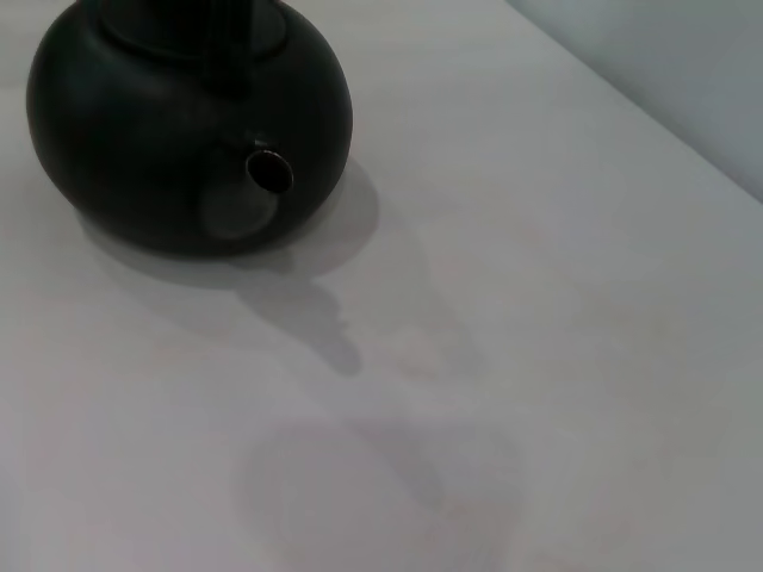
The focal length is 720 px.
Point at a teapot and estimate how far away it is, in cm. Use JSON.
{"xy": [184, 120], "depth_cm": 25.0}
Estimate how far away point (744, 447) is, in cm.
28.0
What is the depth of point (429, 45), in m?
0.475
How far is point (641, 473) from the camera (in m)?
0.265
